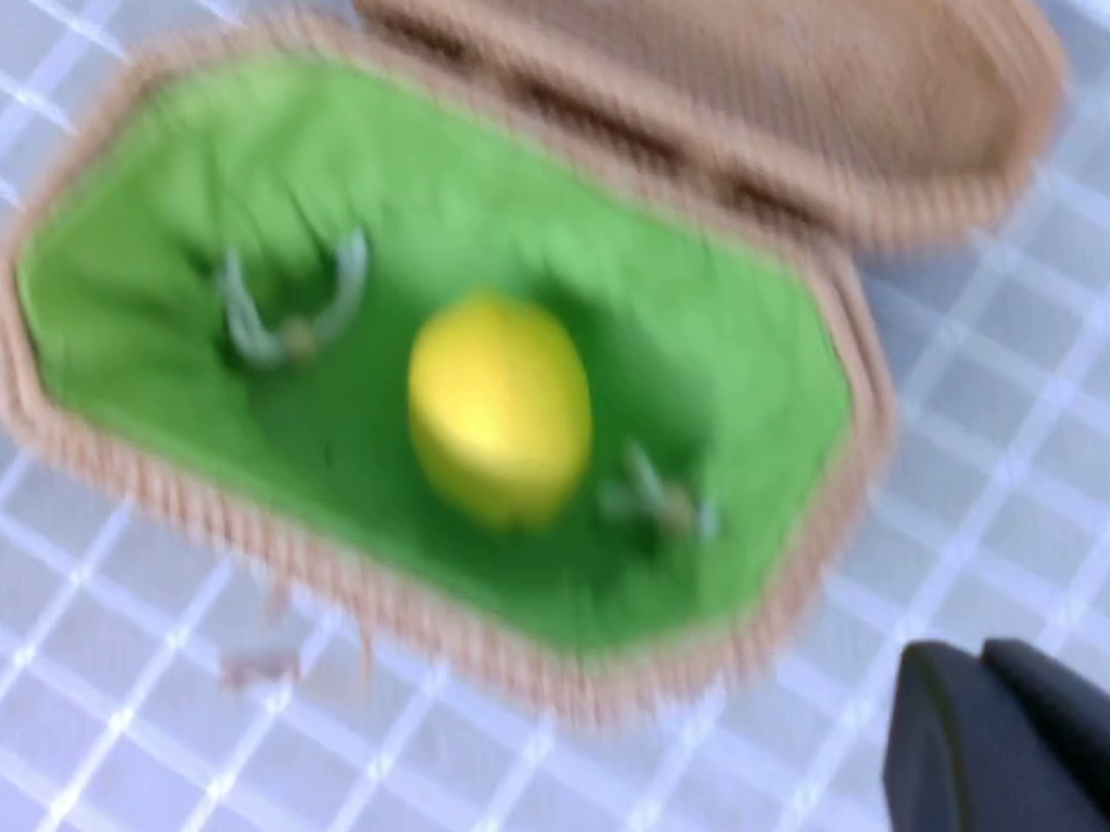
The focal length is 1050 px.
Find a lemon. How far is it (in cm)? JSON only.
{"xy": [498, 389], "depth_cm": 34.7}
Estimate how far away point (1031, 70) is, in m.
0.39
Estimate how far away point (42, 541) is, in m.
0.42
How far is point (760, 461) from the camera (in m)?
0.35
